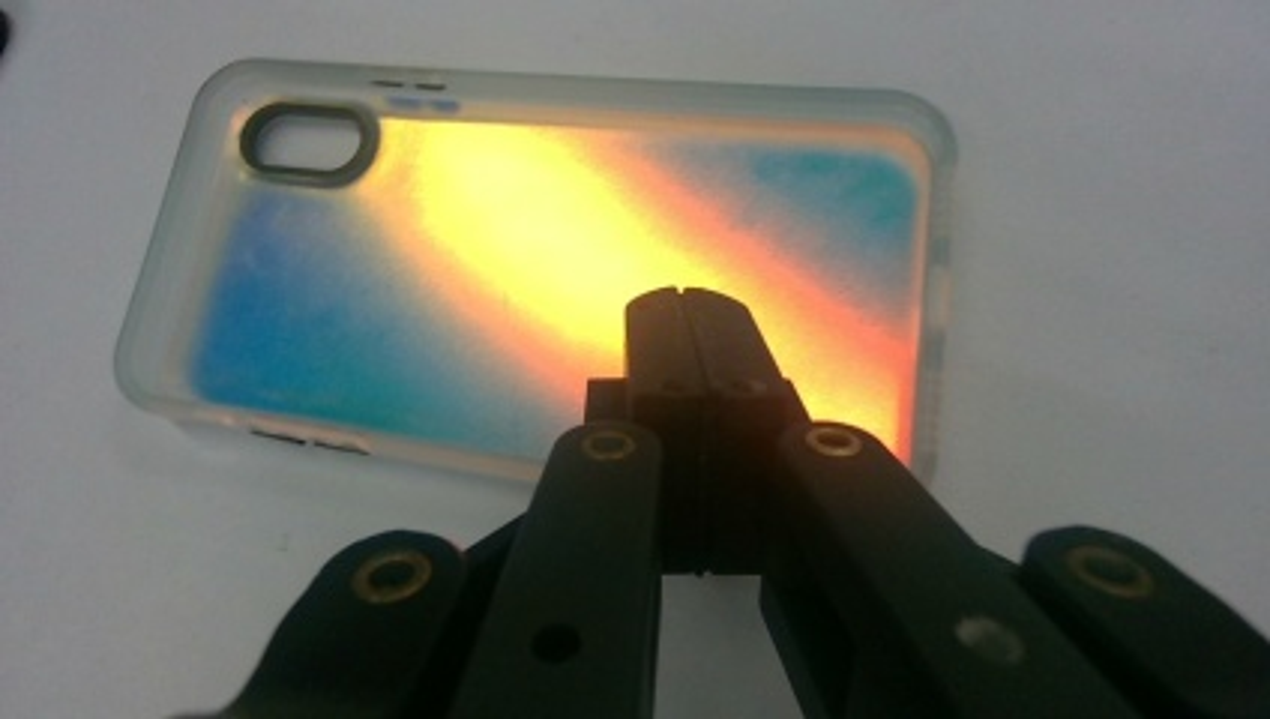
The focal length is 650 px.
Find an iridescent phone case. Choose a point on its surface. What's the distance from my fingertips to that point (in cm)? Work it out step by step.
Where the fingertips would meet: pixel (685, 397), depth: about 11.2 cm
Iridescent phone case: pixel (381, 301), depth: about 13.0 cm
Ahead = object depth - fingertip depth = 13.0 - 11.2 = 1.8 cm
Right of the fingertips: about -5.9 cm
Down from the fingertips: about -1.8 cm
Total distance = sqrt(ahead^2 + right^2 + down^2) = sqrt(1.8^2 + (-5.9)^2 + (-1.8)^2) = 6.4 cm
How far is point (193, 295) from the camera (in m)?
0.138
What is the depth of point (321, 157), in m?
0.141
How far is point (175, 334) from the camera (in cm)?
13.6
